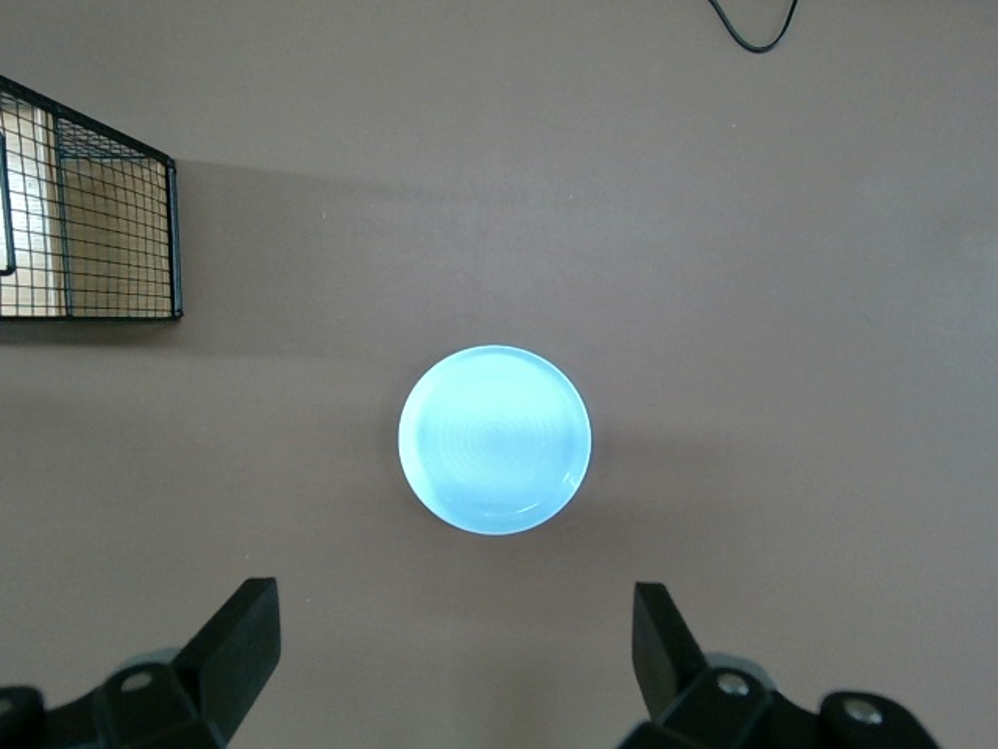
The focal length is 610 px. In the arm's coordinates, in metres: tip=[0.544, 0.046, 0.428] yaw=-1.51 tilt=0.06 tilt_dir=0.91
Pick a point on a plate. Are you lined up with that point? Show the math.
Plate: at (493, 425)
Where the gripper would land: (508, 405)
Offset right in the picture ≈ -0.014 m
Offset up in the picture ≈ -0.020 m
Picture right, in the arm's axes = (cos(yaw), sin(yaw)) = (cos(-1.51), sin(-1.51)) = (0.061, -0.998)
Picture up, in the arm's axes = (-sin(yaw), cos(yaw)) = (0.998, 0.061)
Move = offset right · picture right + offset up · picture up = -0.014 · (0.061, -0.998) + (-0.020) · (0.998, 0.061) = (-0.021, 0.013) m
New position = tip + move = (0.544, 0.046) + (-0.021, 0.013) = (0.523, 0.059) m
Length of the move = √((-0.021)² + 0.013²) = 0.025 m
Lined up (within 0.02 m)? 0.025 ≥ 0.02, so no
